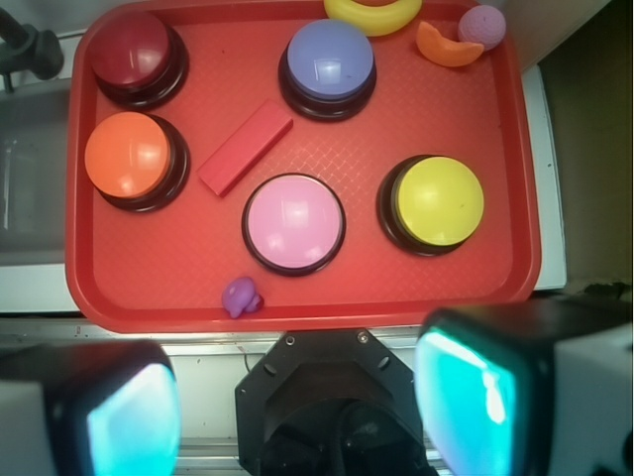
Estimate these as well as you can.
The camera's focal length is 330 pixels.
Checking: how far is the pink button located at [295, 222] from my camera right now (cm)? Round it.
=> 25
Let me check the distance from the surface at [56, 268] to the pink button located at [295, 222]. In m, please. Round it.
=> 0.22
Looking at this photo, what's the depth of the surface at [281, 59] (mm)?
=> 283
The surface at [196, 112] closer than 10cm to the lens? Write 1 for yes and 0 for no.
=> 0
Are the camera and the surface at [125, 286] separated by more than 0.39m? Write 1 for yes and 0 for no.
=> 0
